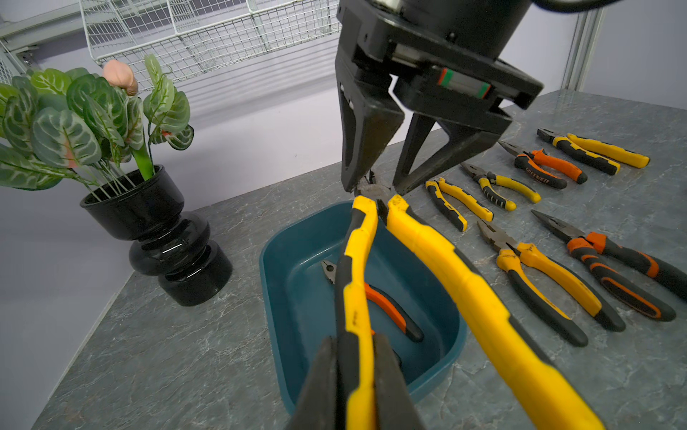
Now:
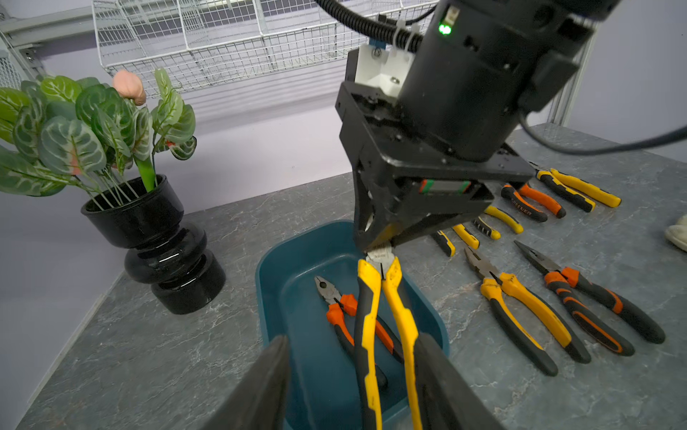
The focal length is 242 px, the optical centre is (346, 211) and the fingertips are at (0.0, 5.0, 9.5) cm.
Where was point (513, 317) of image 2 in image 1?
[535, 288]
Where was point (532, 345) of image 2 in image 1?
[558, 315]
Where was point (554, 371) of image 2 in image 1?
[583, 341]
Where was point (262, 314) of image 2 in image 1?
[267, 300]
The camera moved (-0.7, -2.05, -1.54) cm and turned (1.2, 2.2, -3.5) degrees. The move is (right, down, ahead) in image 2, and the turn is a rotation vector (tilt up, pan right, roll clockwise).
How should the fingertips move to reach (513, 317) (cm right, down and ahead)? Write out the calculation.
In image 1: (535, 288)
Lens distortion: small, but non-square pixels can throw off triangulation
Estimated depth: about 27.3 cm
Right of the camera: about 18.9 cm
Down from the camera: about 11.2 cm
From the fingertips = (right, down, depth) - fingertips = (18.9, 11.2, 27.3) - (0.0, 5.0, 9.5) = (18.9, 6.2, 17.8) cm
Would the fingertips close on that exact spot? no
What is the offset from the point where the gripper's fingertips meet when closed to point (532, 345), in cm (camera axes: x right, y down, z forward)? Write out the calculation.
In image 1: (558, 315)
Lens distortion: small, but non-square pixels can throw off triangulation
Estimated depth: about 25.0 cm
Right of the camera: about 19.3 cm
Down from the camera: about 13.0 cm
From the fingertips = (right, down, depth) - fingertips = (19.3, 13.0, 25.0) - (0.0, 5.0, 9.5) = (19.3, 8.0, 15.5) cm
Would the fingertips close on that exact spot? no
